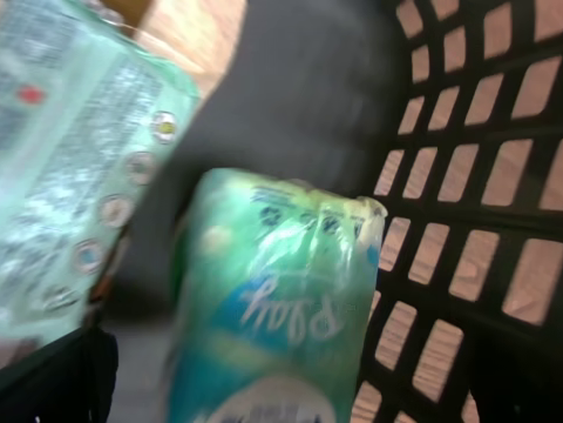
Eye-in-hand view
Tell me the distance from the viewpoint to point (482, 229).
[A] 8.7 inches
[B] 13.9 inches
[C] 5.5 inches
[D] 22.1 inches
[C] 5.5 inches

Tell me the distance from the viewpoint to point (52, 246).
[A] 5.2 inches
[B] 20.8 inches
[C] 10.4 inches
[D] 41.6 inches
[A] 5.2 inches

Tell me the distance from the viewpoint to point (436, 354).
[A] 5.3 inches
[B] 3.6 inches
[A] 5.3 inches

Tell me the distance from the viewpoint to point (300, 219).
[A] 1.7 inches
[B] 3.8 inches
[B] 3.8 inches

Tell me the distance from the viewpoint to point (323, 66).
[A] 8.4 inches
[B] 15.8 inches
[A] 8.4 inches

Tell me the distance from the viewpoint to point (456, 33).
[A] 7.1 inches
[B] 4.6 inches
[A] 7.1 inches

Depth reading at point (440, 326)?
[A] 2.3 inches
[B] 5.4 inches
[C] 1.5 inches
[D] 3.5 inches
[B] 5.4 inches

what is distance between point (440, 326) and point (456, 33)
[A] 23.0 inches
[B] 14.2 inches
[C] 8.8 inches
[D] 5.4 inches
[D] 5.4 inches

